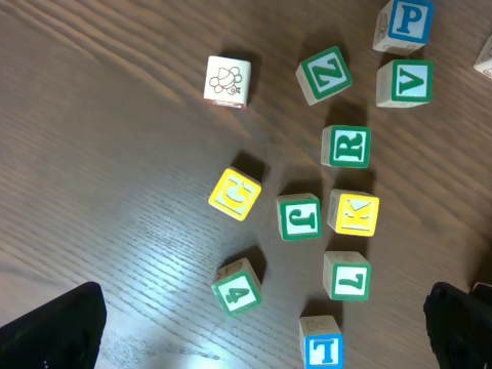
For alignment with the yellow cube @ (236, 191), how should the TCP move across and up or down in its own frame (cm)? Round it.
Left 2 centimeters and down 4 centimeters.
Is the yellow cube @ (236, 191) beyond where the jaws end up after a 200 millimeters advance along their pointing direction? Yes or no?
No.
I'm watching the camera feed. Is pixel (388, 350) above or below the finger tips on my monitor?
Below.
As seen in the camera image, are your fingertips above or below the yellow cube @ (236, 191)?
Below.
